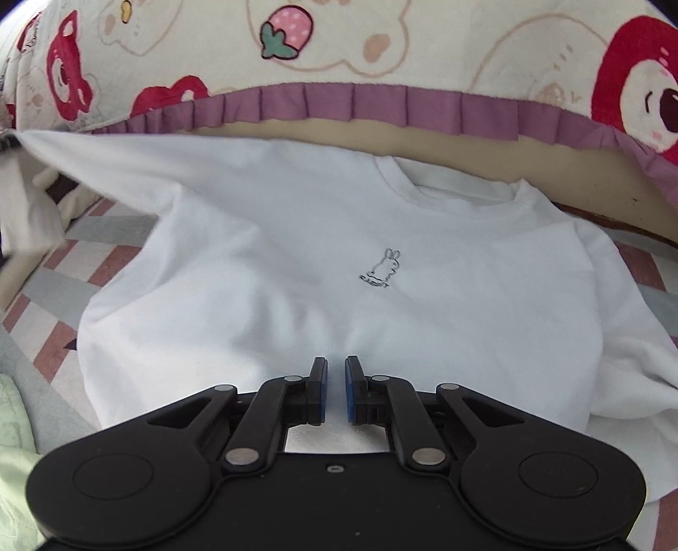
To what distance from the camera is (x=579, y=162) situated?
10.02 inches

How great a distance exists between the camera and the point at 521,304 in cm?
20.4

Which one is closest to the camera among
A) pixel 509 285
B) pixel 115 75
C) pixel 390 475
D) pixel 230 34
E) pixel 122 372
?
pixel 390 475

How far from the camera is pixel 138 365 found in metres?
0.160

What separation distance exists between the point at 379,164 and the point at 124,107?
0.453 m

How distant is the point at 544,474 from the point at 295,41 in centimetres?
39.4

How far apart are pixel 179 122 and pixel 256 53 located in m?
0.176

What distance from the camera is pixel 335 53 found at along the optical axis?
26.8cm

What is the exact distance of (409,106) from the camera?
281 mm

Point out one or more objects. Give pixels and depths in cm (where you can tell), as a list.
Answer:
- small rabbit drawing (382,271)
- purple frill (382,106): 29.5 cm
- white sweatshirt (339,263)
- pale green cloth (13,445)

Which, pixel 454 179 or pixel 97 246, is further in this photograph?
pixel 97 246

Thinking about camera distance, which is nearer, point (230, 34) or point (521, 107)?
point (521, 107)

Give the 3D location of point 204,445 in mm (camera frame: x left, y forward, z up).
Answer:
(29, 61, -34)

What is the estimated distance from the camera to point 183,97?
0.353 meters

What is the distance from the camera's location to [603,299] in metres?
0.195

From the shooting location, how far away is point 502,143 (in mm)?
281

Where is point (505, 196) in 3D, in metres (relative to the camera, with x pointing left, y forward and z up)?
(-0.187, 0.296, 0.106)

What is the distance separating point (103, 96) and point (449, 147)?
0.582 metres
